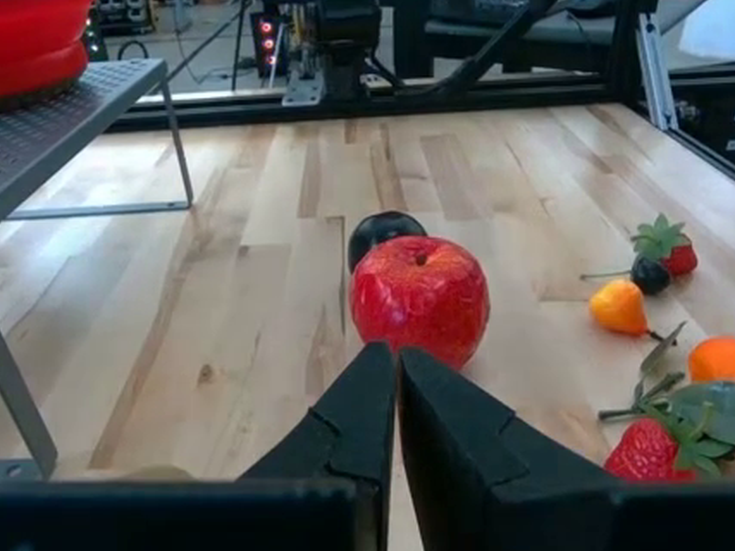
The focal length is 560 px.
Find the distance between point column 694, row 453 and the camera. Answer: 25.3 cm
Depth of point column 405, row 403 from the viewer? Answer: 9.3 cm
From the camera's point of view, is point column 541, row 524 or point column 479, row 312 farther away? Answer: point column 479, row 312
In terms of depth, which comes first from the camera: point column 527, row 457 or point column 665, row 445? Answer: point column 527, row 457
What's the length of the vector from point column 527, row 457 to point column 405, row 403? Answer: 3.1 cm
What's the distance to point column 424, row 477 from the camera position? Answer: 8.4 cm
Between point column 479, row 312 and point column 665, row 445, how far is it? Answer: 10.6 cm
